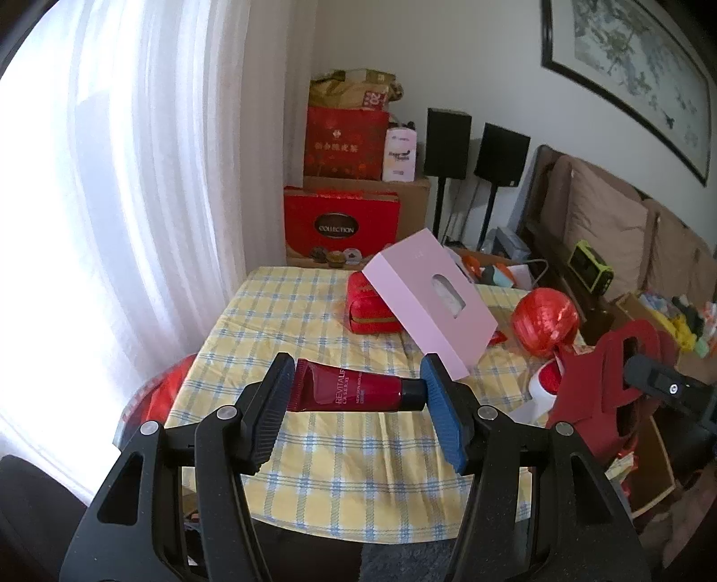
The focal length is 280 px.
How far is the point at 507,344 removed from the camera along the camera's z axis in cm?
36.3

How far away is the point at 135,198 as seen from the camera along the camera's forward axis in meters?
0.29

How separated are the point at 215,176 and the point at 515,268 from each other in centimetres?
91.6

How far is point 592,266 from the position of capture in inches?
20.84

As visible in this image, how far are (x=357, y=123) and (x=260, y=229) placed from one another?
0.40 m

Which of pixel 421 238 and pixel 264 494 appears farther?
pixel 421 238

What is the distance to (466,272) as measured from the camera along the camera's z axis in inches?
32.86

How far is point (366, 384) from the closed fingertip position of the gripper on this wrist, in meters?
0.02

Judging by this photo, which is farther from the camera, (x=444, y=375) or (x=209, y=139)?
(x=209, y=139)

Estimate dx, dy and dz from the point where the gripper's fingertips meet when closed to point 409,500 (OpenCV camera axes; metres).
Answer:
(0.047, 0.153, 0.057)

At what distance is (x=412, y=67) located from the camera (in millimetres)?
819

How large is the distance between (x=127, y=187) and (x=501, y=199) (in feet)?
4.27

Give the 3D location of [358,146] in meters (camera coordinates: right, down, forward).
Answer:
(0.006, -0.391, 0.695)

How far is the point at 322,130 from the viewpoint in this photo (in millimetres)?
672

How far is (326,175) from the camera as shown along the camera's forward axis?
74.2 centimetres

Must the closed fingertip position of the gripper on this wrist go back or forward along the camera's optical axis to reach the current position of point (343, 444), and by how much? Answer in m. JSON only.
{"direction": "forward", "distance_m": 0.108}

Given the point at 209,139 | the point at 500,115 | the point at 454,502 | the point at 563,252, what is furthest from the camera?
the point at 500,115

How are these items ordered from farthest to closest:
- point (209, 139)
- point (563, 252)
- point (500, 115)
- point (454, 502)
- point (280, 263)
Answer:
point (500, 115), point (563, 252), point (280, 263), point (209, 139), point (454, 502)

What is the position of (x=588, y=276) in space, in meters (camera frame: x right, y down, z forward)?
(0.617, -0.031, 0.543)

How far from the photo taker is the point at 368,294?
0.34m

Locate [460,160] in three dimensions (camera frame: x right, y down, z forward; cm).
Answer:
(33.1, -40.9, 77.6)

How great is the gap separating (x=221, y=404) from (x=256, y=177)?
1.403ft

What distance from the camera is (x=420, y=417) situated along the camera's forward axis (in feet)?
0.87

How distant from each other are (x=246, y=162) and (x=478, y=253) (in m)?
0.76

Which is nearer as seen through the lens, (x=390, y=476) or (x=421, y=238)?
(x=390, y=476)

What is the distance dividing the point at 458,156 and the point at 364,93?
1.160ft

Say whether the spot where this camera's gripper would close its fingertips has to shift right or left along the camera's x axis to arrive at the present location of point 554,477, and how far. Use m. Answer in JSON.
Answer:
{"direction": "right", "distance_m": 0.052}
